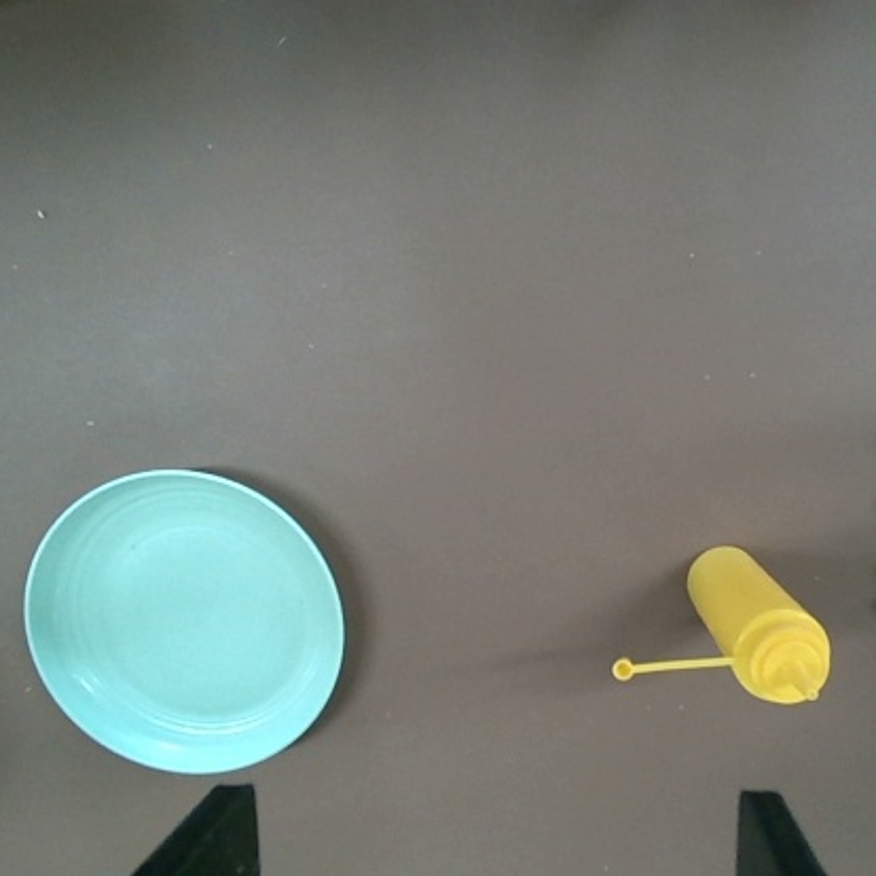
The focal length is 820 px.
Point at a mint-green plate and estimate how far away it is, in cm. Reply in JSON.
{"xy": [180, 601], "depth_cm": 52.6}
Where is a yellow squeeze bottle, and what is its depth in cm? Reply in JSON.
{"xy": [773, 644], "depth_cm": 38.7}
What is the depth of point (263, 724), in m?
0.534
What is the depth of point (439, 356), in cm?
50.3
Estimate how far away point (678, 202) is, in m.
0.487
